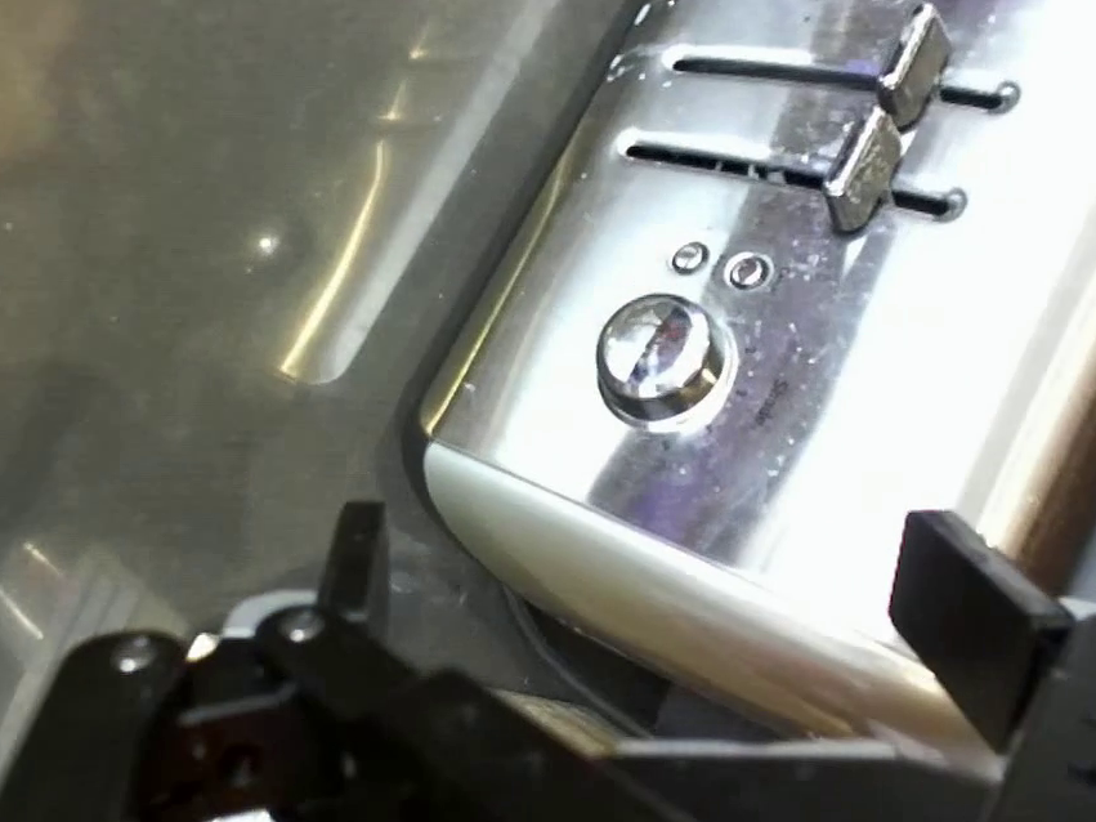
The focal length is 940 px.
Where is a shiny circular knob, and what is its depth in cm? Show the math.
Location: (661, 352)
Edges: (598, 358), (725, 358)
Span in the image = 725 - 598 = 127 px
Physical span: about 3.9 cm
Distance = focal length * physical span / span in the image = 940 * 3.9 / 127 = 28.9 cm
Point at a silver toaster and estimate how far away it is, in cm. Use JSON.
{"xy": [890, 287], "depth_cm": 26.1}
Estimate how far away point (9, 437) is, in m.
0.255
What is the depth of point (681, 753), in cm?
9.7
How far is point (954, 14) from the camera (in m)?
0.278
